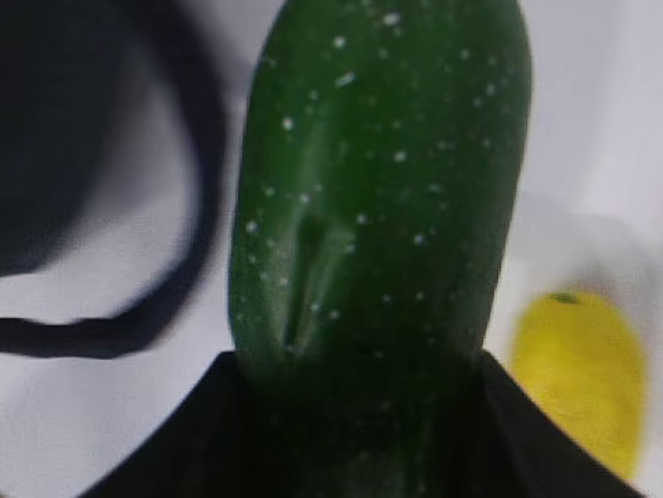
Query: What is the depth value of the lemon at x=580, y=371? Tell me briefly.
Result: Roughly 0.205 m.
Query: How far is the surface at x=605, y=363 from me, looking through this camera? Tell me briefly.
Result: Close to 0.204 m.
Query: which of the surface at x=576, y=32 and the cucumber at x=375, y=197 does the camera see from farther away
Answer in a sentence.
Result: The surface at x=576, y=32 is the farther one.
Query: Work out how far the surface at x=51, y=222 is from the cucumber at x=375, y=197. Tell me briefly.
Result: roughly 0.271 m
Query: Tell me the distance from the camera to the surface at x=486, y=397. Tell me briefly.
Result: Close to 0.099 m.
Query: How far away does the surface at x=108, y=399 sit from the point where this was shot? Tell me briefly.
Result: Roughly 0.351 m from the viewpoint.
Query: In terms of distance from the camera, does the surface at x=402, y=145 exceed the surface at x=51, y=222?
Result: no
